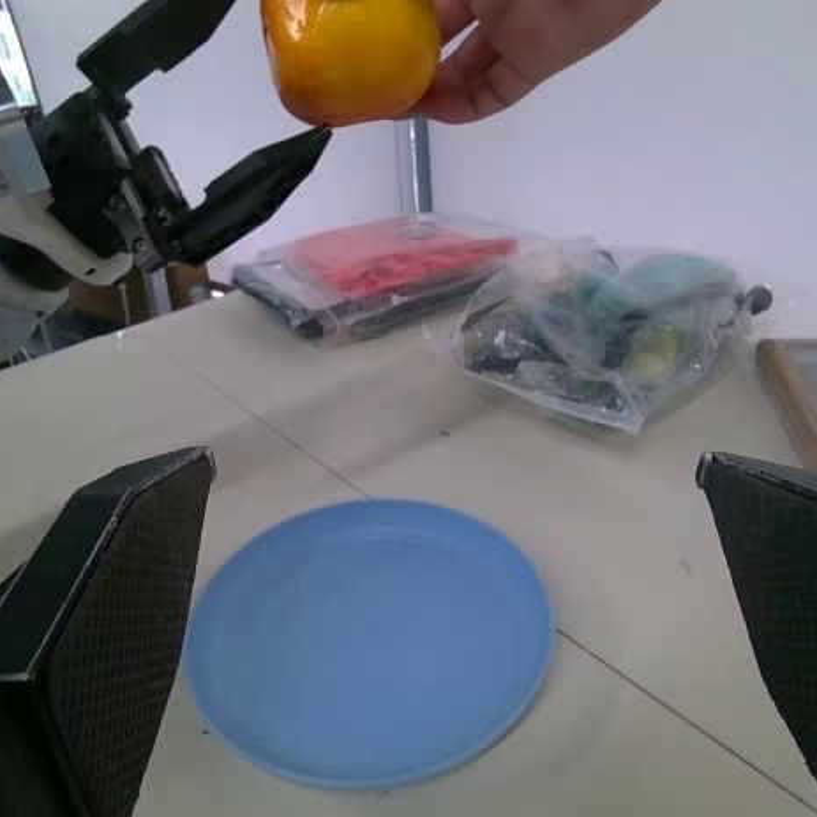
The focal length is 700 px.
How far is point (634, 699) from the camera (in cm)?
32.2
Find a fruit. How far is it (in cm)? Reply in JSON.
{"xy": [352, 60], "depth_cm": 23.9}
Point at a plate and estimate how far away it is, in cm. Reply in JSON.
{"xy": [371, 643], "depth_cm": 36.8}
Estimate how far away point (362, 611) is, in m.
0.388
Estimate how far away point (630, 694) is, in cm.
32.5
